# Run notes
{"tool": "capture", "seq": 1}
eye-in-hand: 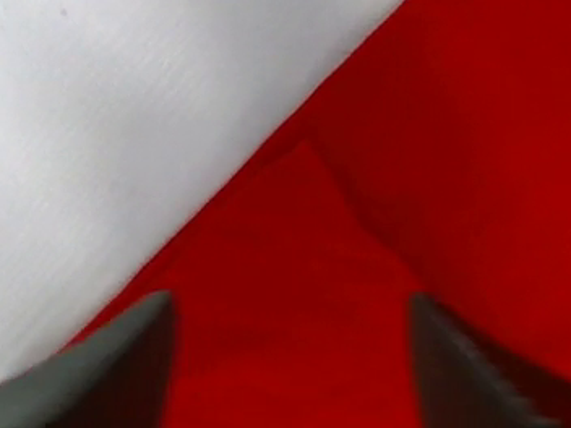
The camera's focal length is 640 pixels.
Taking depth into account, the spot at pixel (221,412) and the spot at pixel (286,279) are 5 cm apart.
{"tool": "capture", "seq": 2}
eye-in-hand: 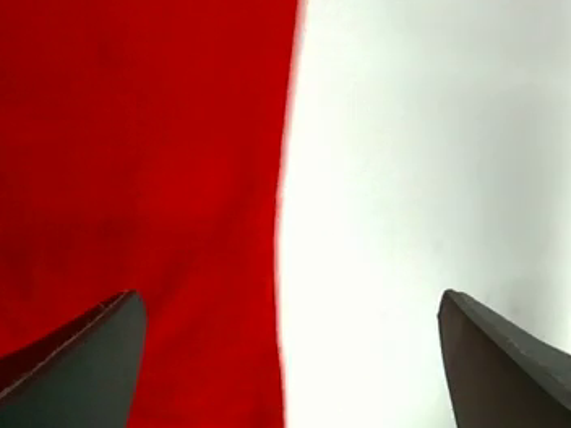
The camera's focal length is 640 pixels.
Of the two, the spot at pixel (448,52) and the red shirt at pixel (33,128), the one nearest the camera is the red shirt at pixel (33,128).
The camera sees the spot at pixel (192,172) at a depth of 23 cm.
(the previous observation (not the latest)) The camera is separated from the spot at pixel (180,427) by 20 cm.
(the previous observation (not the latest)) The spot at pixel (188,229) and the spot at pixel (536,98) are 11 cm apart.
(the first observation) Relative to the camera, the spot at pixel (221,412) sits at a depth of 20 cm.
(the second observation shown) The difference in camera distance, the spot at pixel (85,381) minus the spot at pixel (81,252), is -10 cm.
